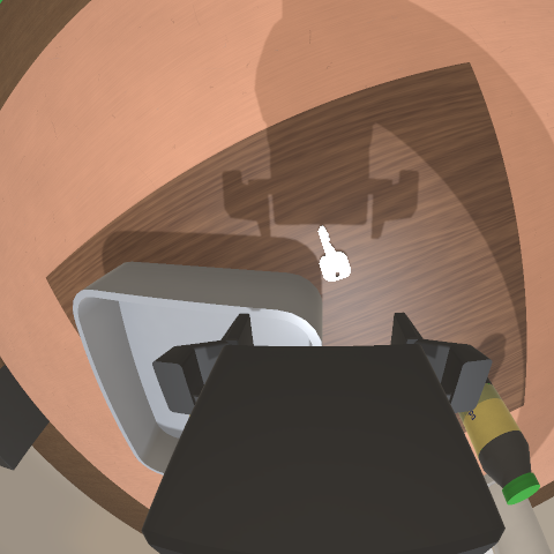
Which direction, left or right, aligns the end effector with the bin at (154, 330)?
Left for the bin at (154, 330).

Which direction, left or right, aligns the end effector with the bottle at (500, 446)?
Right for the bottle at (500, 446).

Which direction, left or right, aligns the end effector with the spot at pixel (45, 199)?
Left for the spot at pixel (45, 199).

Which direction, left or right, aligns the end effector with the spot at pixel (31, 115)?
Left for the spot at pixel (31, 115).

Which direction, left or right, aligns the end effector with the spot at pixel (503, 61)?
Right for the spot at pixel (503, 61).

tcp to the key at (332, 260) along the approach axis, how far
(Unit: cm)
Still 8.1cm.

